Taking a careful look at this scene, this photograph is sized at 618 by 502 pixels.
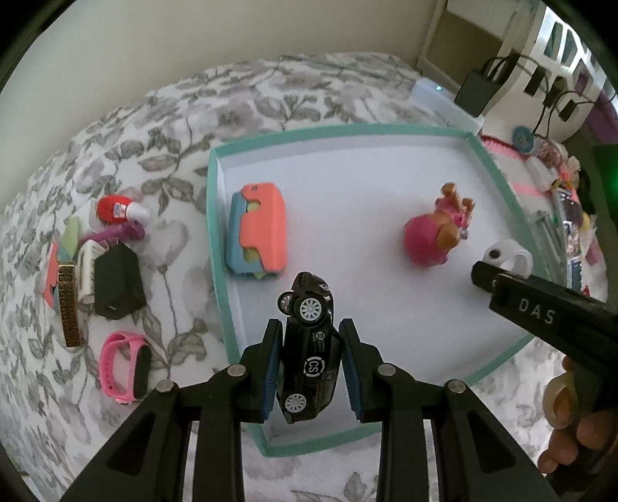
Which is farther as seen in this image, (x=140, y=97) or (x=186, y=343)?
(x=140, y=97)

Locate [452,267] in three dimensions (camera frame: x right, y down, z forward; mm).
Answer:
(123, 1, 176)

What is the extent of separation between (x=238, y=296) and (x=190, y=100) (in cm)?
29.4

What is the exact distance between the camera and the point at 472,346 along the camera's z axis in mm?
155

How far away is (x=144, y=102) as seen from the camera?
0.254 m

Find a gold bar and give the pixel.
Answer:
(70, 305)

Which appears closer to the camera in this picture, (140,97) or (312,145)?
(312,145)

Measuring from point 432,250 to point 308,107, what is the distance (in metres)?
0.210

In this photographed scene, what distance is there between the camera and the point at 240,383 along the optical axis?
72 mm

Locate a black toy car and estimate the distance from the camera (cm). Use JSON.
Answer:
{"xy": [309, 348], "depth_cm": 9.8}

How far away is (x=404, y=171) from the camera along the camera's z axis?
0.207m

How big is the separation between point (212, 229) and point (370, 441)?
0.189 m

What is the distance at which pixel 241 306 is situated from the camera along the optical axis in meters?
0.161

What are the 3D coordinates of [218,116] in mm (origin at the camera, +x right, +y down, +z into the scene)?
(-103, -171, 219)

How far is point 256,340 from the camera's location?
155mm

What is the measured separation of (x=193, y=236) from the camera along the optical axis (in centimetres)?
18.0

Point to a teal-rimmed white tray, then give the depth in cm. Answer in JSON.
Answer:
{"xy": [216, 232], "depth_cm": 15.5}

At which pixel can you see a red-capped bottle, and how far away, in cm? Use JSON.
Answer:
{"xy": [116, 209], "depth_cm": 16.8}

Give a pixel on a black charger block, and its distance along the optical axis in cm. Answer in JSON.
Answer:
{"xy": [118, 282], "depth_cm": 13.7}

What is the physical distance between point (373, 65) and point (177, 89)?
0.336 metres

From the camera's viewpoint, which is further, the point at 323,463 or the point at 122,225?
the point at 122,225

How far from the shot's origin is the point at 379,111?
24.1 centimetres

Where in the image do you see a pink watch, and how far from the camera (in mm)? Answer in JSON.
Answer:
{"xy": [124, 367], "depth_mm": 142}
